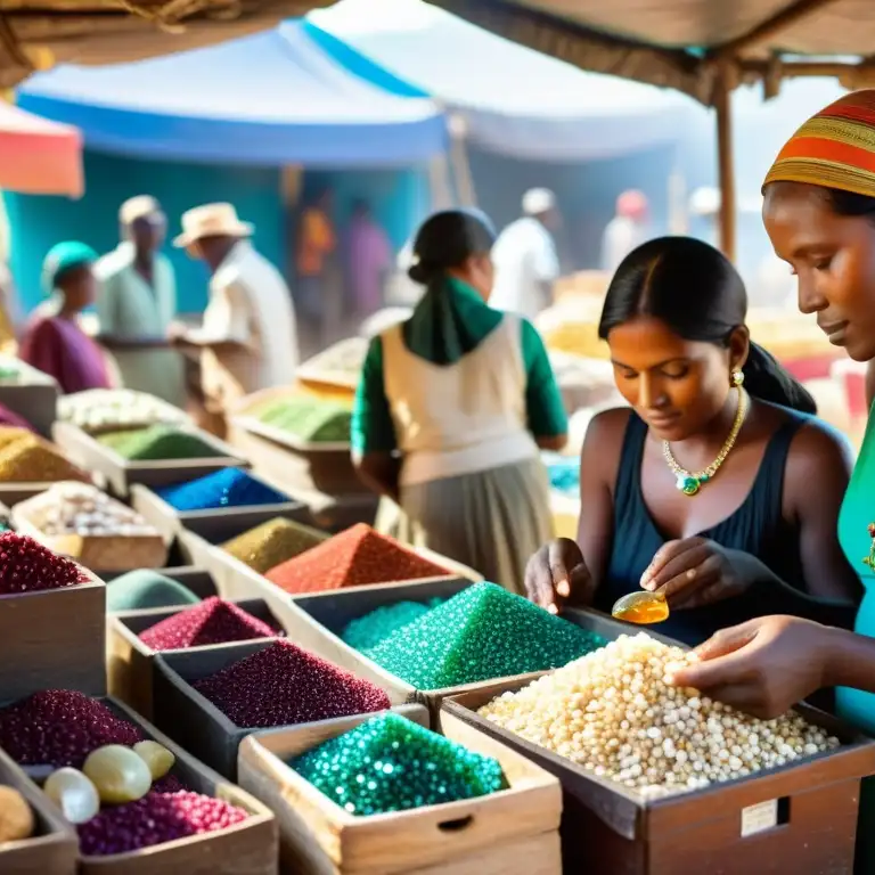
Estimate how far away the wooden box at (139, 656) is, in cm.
192.7
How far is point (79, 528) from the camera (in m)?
2.854
